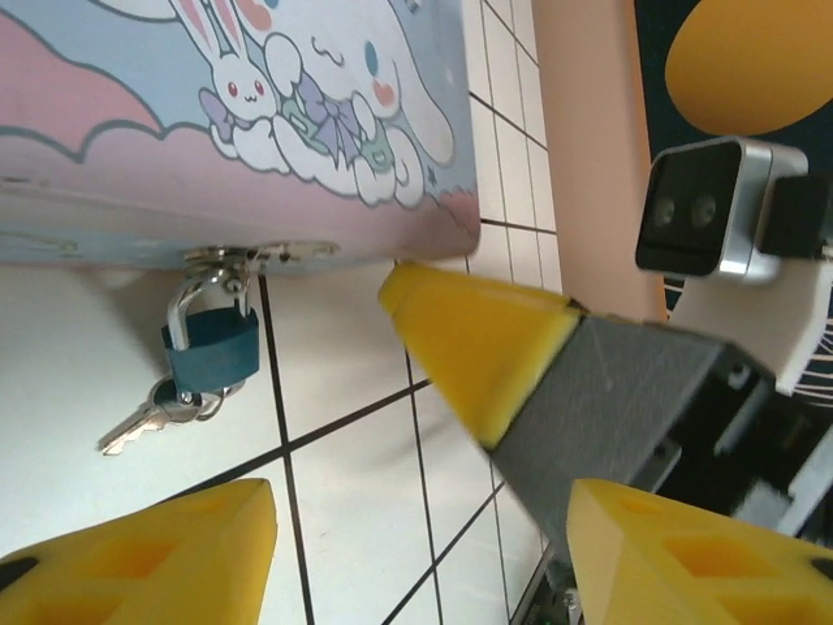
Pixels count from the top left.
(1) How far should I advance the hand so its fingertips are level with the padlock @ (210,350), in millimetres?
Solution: Something like 54 mm.
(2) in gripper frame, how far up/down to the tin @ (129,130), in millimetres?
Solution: You'd move 64 mm up.
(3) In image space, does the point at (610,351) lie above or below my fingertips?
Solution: In the shot, the point at (610,351) is above the fingertips.
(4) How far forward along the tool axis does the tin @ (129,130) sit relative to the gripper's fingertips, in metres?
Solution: 0.006 m forward.
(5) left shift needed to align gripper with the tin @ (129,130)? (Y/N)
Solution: Y.
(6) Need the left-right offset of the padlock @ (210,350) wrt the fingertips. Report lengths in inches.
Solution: I'd say 2.3 in to the left.
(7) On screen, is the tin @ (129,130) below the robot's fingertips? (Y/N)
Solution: N.
